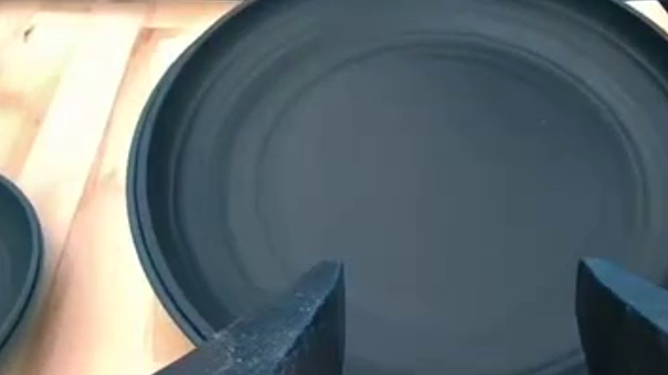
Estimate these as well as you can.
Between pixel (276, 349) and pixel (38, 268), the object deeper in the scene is pixel (38, 268).
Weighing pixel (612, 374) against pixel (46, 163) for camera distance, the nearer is pixel (612, 374).
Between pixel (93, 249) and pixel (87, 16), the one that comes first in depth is pixel (93, 249).
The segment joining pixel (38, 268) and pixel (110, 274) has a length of 43 mm.
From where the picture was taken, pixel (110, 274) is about 405 mm away.
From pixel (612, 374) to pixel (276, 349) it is 52 mm.
